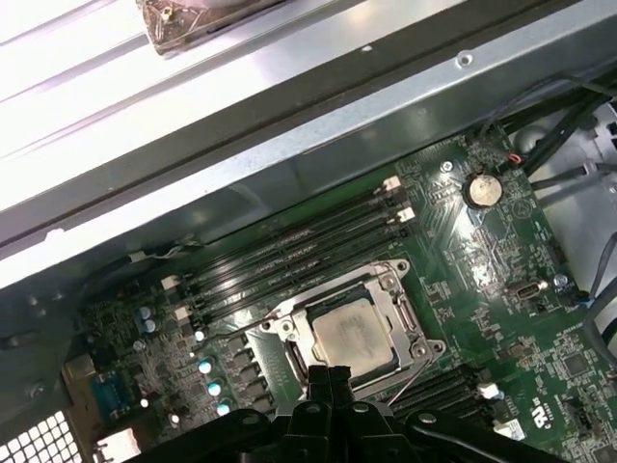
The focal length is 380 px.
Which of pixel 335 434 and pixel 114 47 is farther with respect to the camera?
pixel 114 47

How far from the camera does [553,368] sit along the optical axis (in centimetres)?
23.7

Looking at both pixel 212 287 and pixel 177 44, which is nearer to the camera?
pixel 212 287

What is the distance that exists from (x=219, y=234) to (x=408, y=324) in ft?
0.427

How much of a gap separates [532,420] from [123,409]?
0.848 feet

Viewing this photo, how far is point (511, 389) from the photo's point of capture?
23.8 cm

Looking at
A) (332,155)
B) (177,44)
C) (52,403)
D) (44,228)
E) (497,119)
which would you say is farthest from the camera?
(177,44)

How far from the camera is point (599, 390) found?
0.773 feet

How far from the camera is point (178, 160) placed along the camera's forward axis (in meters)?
0.098

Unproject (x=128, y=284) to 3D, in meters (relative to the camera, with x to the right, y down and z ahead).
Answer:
(-0.116, 0.032, 0.249)

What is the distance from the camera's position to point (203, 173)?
0.323 ft

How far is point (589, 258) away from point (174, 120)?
303mm

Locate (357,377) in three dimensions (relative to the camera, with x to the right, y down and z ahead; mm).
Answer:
(32, 88, 236)

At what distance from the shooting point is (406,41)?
0.096m

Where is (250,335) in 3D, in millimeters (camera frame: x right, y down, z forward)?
(-36, 64, 245)

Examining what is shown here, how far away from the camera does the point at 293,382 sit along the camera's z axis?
243 millimetres

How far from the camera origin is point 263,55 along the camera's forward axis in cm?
27.8

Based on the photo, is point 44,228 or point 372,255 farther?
point 372,255

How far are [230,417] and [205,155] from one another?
0.073 m

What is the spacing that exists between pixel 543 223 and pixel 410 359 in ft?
0.396

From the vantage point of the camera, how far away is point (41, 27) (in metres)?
0.284

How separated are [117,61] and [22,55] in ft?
0.240

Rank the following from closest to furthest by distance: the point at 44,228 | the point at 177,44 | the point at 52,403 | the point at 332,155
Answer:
the point at 44,228 → the point at 332,155 → the point at 52,403 → the point at 177,44
